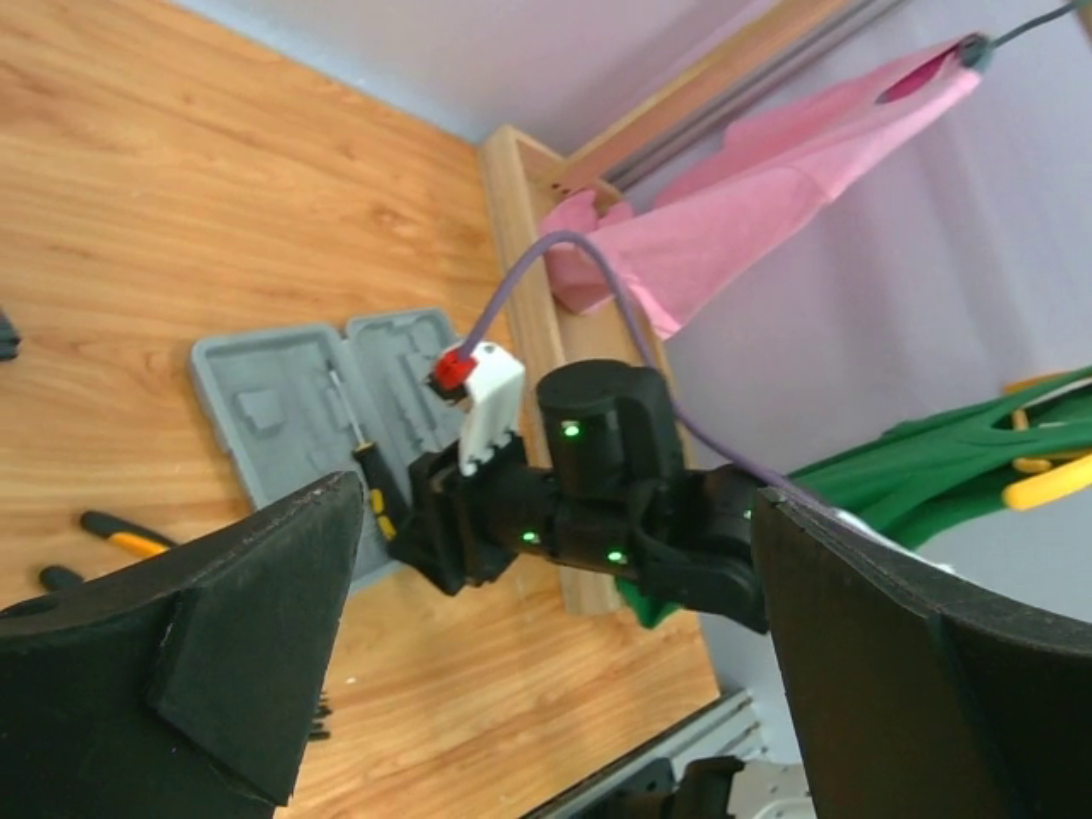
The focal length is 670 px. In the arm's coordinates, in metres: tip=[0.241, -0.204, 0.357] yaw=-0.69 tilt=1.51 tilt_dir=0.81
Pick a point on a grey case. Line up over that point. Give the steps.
Grey case: at (267, 393)
Where the gripper would land: (79, 698)
Offset right in the picture ≈ 0.035 m
Offset up in the picture ≈ 0.209 m
Picture right, in the arm's axes = (cos(yaw), sin(yaw)) = (cos(-0.69), sin(-0.69)) = (0.771, -0.637)
Picture up, in the arm's axes = (-sin(yaw), cos(yaw)) = (0.637, 0.771)
Move = offset right × picture right + offset up × picture up = 0.035 × (0.771, -0.637) + 0.209 × (0.637, 0.771) = (0.160, 0.139) m
Target = tip + move = (0.241, -0.204) + (0.160, 0.139) = (0.401, -0.065) m
Length of the move = √(0.160² + 0.139²) = 0.212 m
Already lined up (within 0.02 m)? 0.212 ≥ 0.02, so no
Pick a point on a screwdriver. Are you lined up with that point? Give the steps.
Screwdriver: at (388, 504)
Where the gripper would land: (79, 698)
Offset right in the picture ≈ 0.144 m
Offset up in the picture ≈ 0.162 m
Picture right, in the arm's axes = (cos(yaw), sin(yaw)) = (cos(-0.69), sin(-0.69)) = (0.771, -0.637)
Picture up, in the arm's axes = (-sin(yaw), cos(yaw)) = (0.637, 0.771)
Move = offset right × picture right + offset up × picture up = 0.144 × (0.771, -0.637) + 0.162 × (0.637, 0.771) = (0.214, 0.033) m
Target = tip + move = (0.241, -0.204) + (0.214, 0.033) = (0.455, -0.171) m
Length of the move = √(0.214² + 0.033²) = 0.217 m
Lined up (within 0.02 m)? 0.217 ≥ 0.02, so no
